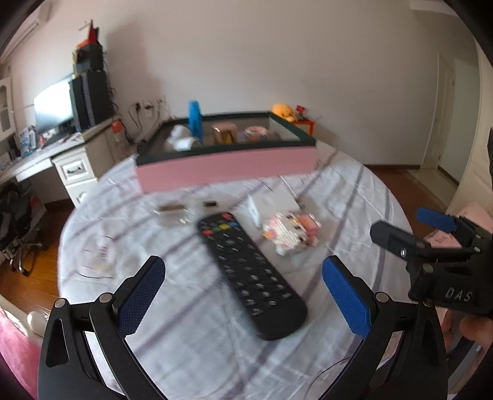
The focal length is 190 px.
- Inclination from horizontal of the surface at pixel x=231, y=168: 89 deg
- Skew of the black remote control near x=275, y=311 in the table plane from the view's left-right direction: 61 deg
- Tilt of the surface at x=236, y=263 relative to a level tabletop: 7 deg
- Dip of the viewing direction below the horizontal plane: 37 deg
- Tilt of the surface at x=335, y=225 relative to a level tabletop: 0 deg
